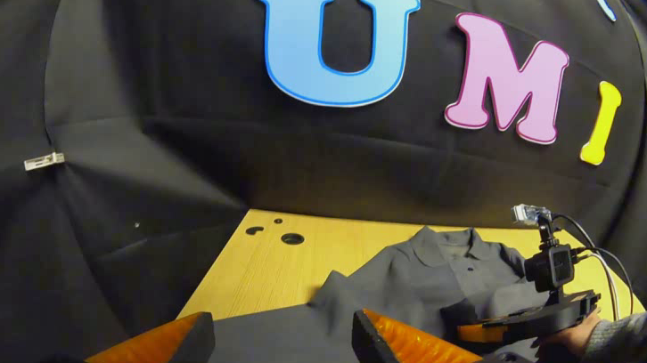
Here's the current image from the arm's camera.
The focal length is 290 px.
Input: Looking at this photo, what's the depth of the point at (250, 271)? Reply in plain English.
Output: The depth of the point at (250, 271) is 51.8 centimeters.
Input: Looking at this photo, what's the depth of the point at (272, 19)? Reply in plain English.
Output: The depth of the point at (272, 19) is 48.3 centimeters.
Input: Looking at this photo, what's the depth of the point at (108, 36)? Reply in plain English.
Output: The depth of the point at (108, 36) is 42.8 centimeters.
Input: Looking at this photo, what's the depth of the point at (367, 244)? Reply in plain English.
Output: The depth of the point at (367, 244) is 66.6 centimeters.
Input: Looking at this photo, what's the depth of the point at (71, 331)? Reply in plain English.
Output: The depth of the point at (71, 331) is 39.5 centimeters.
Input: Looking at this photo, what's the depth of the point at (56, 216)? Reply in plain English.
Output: The depth of the point at (56, 216) is 41.2 centimeters.
